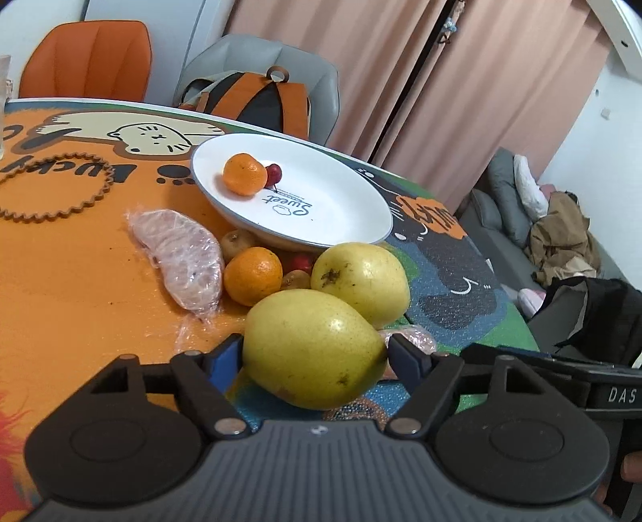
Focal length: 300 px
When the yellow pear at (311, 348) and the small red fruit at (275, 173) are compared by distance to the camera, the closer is the yellow pear.
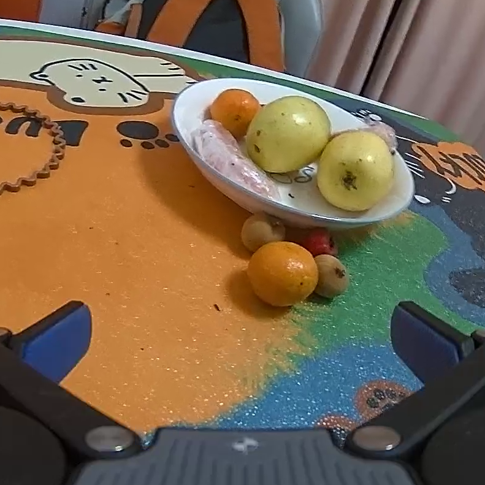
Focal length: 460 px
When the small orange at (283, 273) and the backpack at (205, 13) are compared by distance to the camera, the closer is the small orange.
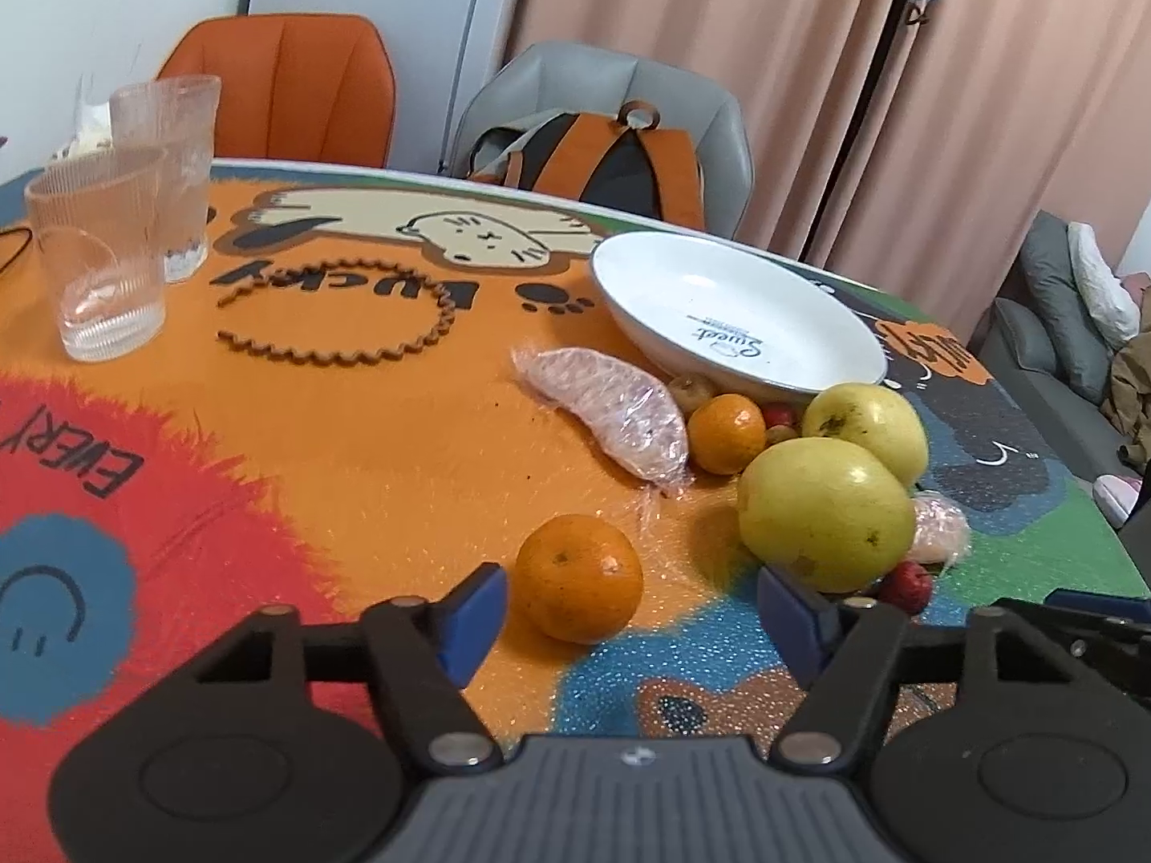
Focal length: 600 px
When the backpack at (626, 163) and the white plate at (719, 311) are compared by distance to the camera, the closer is the white plate.
